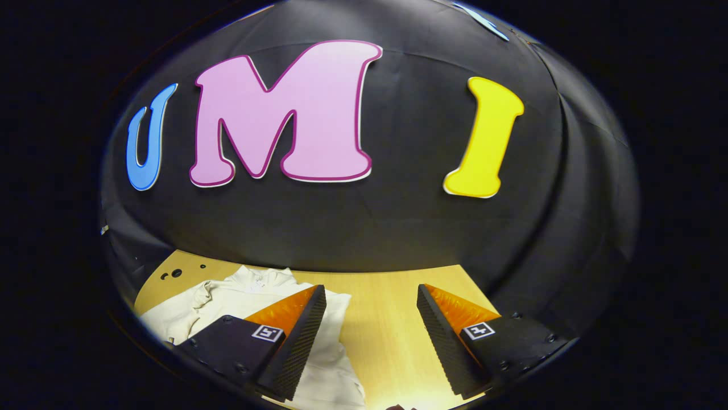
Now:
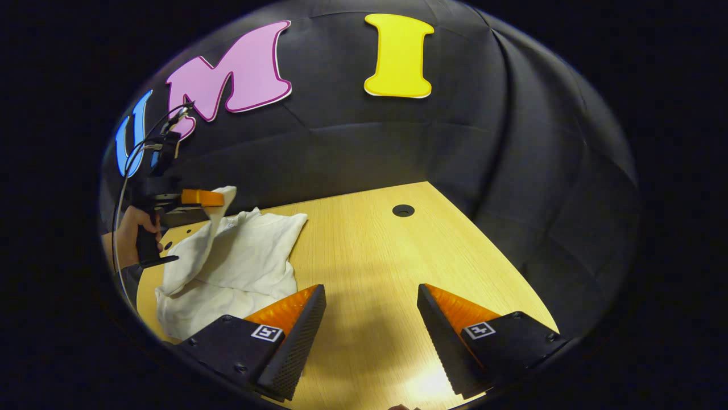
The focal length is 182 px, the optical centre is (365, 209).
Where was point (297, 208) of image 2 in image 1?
[333, 277]
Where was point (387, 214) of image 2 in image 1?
hidden
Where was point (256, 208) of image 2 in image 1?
[287, 269]
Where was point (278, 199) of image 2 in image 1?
[314, 265]
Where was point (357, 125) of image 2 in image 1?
[422, 219]
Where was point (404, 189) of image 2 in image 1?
[437, 270]
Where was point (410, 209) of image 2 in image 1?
hidden
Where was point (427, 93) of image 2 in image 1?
[494, 193]
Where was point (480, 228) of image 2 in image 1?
[492, 303]
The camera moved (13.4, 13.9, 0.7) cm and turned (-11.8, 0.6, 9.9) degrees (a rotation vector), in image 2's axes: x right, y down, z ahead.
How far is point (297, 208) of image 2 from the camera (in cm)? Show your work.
Match in image 1: (333, 277)
Lens distortion: too large to triangulate
Depth by eye ≈ 48.9 cm
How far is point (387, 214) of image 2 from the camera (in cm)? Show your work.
Match in image 1: hidden, so can't triangulate
Depth by eye ≈ 41.2 cm
